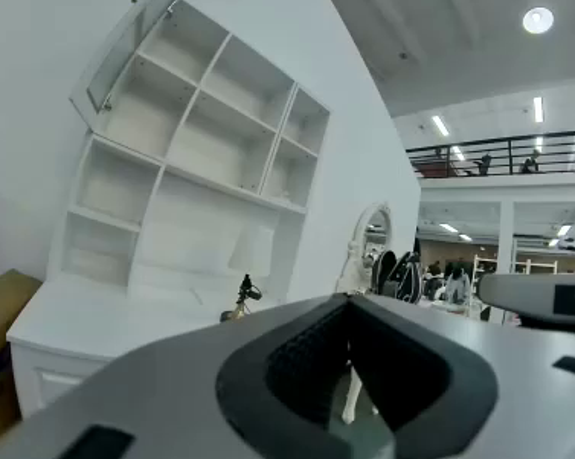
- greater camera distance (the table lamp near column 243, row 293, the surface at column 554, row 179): surface at column 554, row 179
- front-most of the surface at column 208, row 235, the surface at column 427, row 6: surface at column 208, row 235
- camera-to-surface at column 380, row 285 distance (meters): 1.75
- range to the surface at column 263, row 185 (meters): 1.09
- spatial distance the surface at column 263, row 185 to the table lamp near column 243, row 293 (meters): 0.48
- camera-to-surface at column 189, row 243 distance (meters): 1.20
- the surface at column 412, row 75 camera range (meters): 4.57
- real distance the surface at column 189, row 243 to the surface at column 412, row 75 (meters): 6.48
